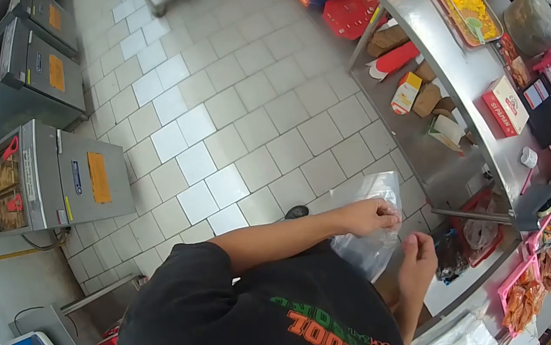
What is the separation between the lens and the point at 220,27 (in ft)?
4.679

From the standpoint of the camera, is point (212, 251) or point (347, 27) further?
point (347, 27)

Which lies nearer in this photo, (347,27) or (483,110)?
(483,110)

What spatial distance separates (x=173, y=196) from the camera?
1427 mm

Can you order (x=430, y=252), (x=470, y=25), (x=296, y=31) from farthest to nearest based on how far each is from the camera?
(x=296, y=31), (x=470, y=25), (x=430, y=252)

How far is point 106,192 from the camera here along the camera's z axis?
1.043 m

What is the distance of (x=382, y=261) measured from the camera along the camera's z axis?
45.7 centimetres

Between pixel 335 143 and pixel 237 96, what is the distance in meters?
0.601

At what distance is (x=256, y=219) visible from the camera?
143.5 centimetres

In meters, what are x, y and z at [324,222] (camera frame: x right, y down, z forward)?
(0.078, 0.081, 0.416)

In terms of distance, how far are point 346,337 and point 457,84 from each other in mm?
749

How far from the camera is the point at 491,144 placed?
0.621 m

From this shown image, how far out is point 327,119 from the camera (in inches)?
55.52

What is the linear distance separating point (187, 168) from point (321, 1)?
117.4 cm

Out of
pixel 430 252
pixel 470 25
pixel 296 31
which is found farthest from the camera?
pixel 296 31

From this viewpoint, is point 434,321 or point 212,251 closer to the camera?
point 212,251

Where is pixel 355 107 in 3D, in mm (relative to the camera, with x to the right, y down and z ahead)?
(448, -361, 1412)

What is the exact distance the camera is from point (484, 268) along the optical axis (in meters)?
1.023

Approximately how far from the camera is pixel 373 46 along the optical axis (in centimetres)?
122.2

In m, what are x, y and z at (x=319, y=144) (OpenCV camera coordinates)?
(0.236, -0.149, 1.418)

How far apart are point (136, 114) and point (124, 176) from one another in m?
0.387

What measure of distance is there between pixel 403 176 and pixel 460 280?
2.278ft

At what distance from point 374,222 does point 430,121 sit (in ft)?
3.625
